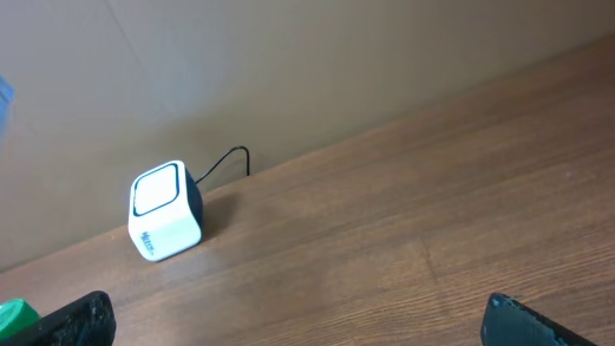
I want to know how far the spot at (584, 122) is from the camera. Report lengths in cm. About 41.8 cm from the camera.
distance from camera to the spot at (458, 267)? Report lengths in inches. About 12.5 in.
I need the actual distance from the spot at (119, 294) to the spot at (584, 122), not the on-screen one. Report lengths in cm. Somewhere around 58.8 cm.
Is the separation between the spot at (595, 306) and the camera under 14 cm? No
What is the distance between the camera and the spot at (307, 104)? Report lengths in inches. 24.3 in, roughly.
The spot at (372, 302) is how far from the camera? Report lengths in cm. Looks like 32.1 cm.
